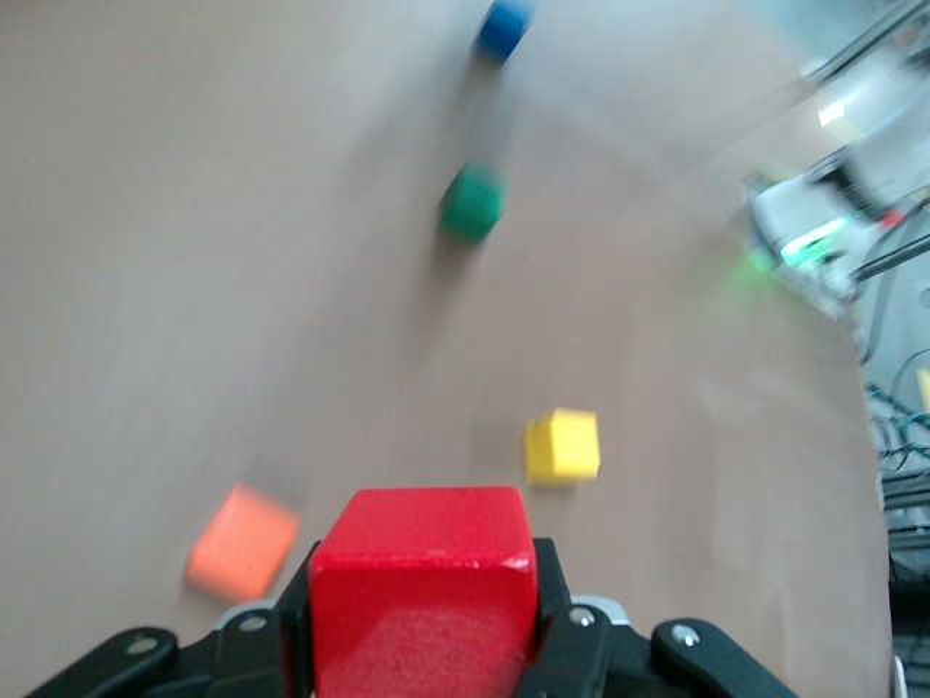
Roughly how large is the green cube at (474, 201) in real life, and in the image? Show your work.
Real size ≈ 7.8 cm
Endpoints: (454, 238), (490, 173)
Apparent size = √((490 − 454)² + (238 − 173)²) = 74 px
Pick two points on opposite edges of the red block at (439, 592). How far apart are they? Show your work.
Real size ≈ 4.6 cm
Endpoints: (311, 592), (536, 592)
Apparent size = 536 − 311 = 225 px
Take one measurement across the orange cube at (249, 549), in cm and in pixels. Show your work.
Real size ≈ 5.3 cm
Endpoints: (206, 528), (280, 565)
Apparent size = √((280 − 206)² + (565 − 528)²) = 83 px
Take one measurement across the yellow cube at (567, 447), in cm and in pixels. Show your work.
Real size ≈ 6.7 cm
Endpoints: (525, 447), (597, 447)
Apparent size = 597 − 525 = 72 px
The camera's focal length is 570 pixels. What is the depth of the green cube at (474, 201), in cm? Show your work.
Distance from the camera = focal length × real size / apparent size = 570 × 7.8 / 74 = 60.1 cm
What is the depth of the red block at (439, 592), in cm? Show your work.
Distance from the camera = focal length × real size / apparent size = 570 × 4.6 / 225 = 11.7 cm
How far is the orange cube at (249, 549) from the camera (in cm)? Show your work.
Distance from the camera = focal length × real size / apparent size = 570 × 5.3 / 83 = 36.4 cm
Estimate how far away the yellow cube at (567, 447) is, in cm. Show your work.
Distance from the camera = focal length × real size / apparent size = 570 × 6.7 / 72 = 53.0 cm
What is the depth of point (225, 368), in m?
0.45
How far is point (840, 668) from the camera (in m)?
0.63
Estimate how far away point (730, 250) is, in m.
0.87
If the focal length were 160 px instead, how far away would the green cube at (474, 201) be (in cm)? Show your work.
Distance from the camera = focal length × real size / apparent size = 160 × 7.8 / 74 = 16.9 cm
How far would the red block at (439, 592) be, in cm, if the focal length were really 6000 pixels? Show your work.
Distance from the camera = focal length × real size / apparent size = 6000 × 4.6 / 225 = 122.7 cm
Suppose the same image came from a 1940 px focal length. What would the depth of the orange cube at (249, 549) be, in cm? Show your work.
Distance from the camera = focal length × real size / apparent size = 1940 × 5.3 / 83 = 123.9 cm
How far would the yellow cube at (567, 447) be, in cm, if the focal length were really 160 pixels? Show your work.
Distance from the camera = focal length × real size / apparent size = 160 × 6.7 / 72 = 14.9 cm
